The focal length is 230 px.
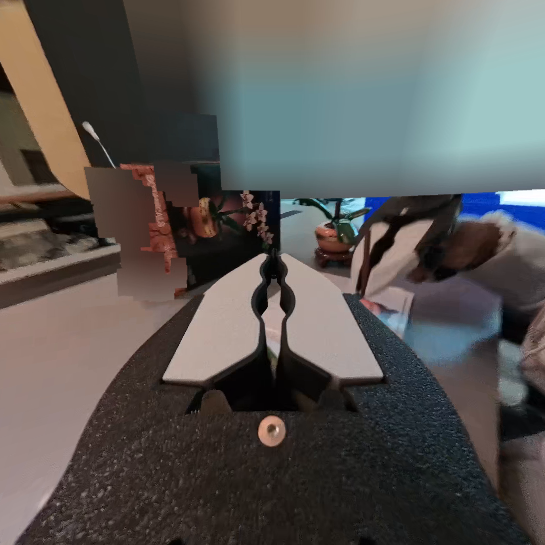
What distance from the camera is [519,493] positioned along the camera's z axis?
169 mm

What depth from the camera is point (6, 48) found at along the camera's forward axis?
272 mm

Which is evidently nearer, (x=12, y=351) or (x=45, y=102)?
(x=12, y=351)

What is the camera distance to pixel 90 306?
348 millimetres

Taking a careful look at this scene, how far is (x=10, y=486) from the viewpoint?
154 millimetres

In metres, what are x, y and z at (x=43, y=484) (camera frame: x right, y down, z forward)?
(-0.155, 0.144, 0.155)

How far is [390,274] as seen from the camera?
0.203m

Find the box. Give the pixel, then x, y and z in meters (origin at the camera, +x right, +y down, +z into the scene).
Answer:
(224, 236), at (-0.083, -0.063, 0.395)

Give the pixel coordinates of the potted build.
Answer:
(334, 236)

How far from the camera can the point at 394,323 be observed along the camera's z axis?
0.287 meters

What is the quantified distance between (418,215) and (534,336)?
166 millimetres

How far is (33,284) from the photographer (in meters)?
0.416

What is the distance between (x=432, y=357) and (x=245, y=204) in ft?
1.133

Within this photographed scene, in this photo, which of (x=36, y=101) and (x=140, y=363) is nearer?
(x=140, y=363)

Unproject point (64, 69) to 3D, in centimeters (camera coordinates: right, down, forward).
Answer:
(-27.8, -27.2, 30.6)

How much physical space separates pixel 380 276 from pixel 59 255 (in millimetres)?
3278

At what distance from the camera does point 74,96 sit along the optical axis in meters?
0.314

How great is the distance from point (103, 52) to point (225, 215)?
0.285m

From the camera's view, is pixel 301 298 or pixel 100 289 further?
pixel 100 289
